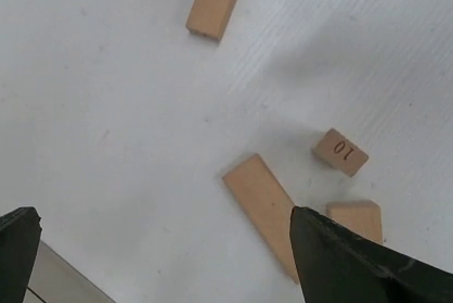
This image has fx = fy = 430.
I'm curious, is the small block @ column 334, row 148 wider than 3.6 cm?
No.
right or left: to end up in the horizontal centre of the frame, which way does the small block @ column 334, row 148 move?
Left.
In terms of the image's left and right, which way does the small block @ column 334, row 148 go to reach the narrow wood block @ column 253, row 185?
Left.
